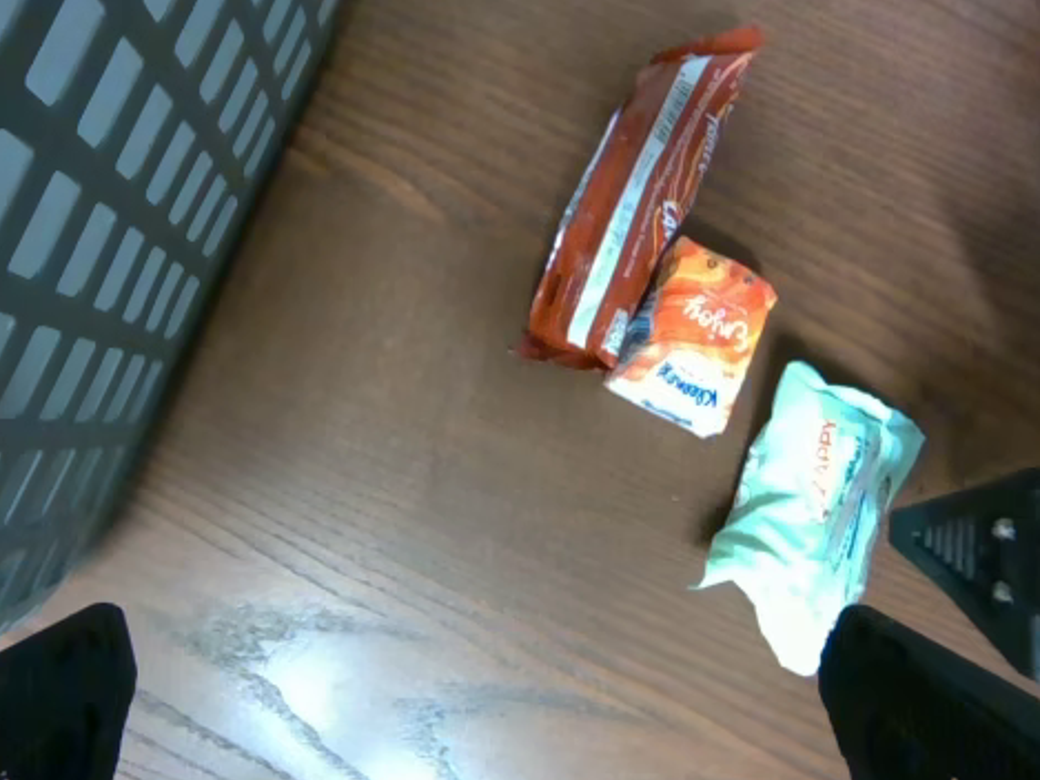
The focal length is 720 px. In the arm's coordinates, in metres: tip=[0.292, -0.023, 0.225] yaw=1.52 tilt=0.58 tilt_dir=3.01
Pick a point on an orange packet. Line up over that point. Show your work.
Orange packet: at (697, 326)
Spot straight below the gripper: (444, 528)
Gap right in the image ≈ 0.106 m
Gap up in the image ≈ 0.087 m
Image right, in the arm's axes = (cos(yaw), sin(yaw)) = (cos(1.52), sin(1.52)) = (0.051, 0.999)
Image up, in the arm's axes = (-sin(yaw), cos(yaw)) = (-0.999, 0.051)
Move = gap right × image right + gap up × image up = 0.106 × (0.051, 0.999) + 0.087 × (-0.999, 0.051) = (-0.082, 0.110) m
Target = tip + move = (0.292, -0.023) + (-0.082, 0.110) = (0.210, 0.087) m
Distance to move = √((-0.082)² + 0.110²) = 0.137 m
Lined up before the move (within 0.02 m)? 0.137 ≥ 0.02, so no
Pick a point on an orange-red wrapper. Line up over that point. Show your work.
Orange-red wrapper: at (637, 189)
Spot straight below the gripper: (444, 528)
Gap right in the image ≈ 0.082 m
Gap up in the image ≈ 0.147 m
Image right, in the arm's axes = (cos(yaw), sin(yaw)) = (cos(1.52), sin(1.52)) = (0.051, 0.999)
Image up, in the arm's axes = (-sin(yaw), cos(yaw)) = (-0.999, 0.051)
Move = gap right × image right + gap up × image up = 0.082 × (0.051, 0.999) + 0.147 × (-0.999, 0.051) = (-0.143, 0.089) m
Target = tip + move = (0.292, -0.023) + (-0.143, 0.089) = (0.149, 0.066) m
Distance to move = √((-0.143)² + 0.089²) = 0.168 m
Lined up before the move (within 0.02 m)? 0.168 ≥ 0.02, so no
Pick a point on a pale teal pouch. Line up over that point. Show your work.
Pale teal pouch: at (834, 448)
Spot straight below the gripper: (444, 528)
Gap right in the image ≈ 0.171 m
Gap up in the image ≈ 0.037 m
Image right, in the arm's axes = (cos(yaw), sin(yaw)) = (cos(1.52), sin(1.52)) = (0.051, 0.999)
Image up, in the arm's axes = (-sin(yaw), cos(yaw)) = (-0.999, 0.051)
Move = gap right × image right + gap up × image up = 0.171 × (0.051, 0.999) + 0.037 × (-0.999, 0.051) = (-0.028, 0.173) m
Target = tip + move = (0.292, -0.023) + (-0.028, 0.173) = (0.264, 0.150) m
Distance to move = √((-0.028)² + 0.173²) = 0.175 m
Lined up before the move (within 0.02 m)? 0.175 ≥ 0.02, so no
